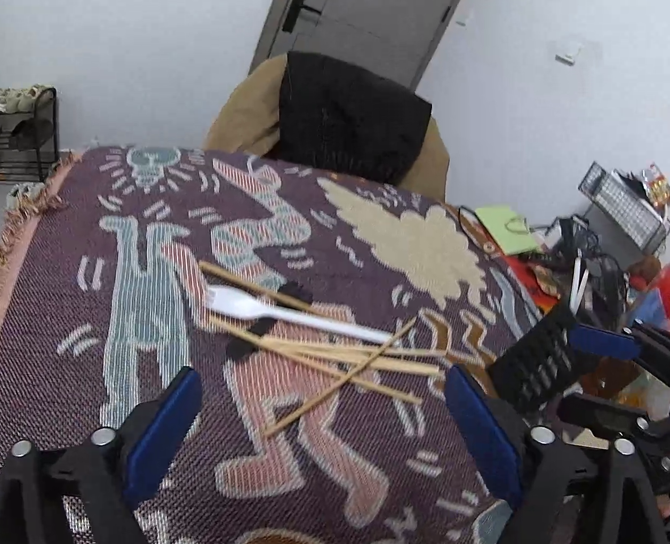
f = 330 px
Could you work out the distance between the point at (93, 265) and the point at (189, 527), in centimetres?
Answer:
About 22.4 cm.
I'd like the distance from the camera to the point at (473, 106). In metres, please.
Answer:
About 1.216 m.
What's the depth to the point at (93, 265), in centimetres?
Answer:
About 23.1 cm.
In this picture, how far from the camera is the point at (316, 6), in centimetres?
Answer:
About 115.8 cm.
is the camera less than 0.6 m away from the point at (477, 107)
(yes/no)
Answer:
No.
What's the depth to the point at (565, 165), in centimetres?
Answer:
About 83.3 cm.
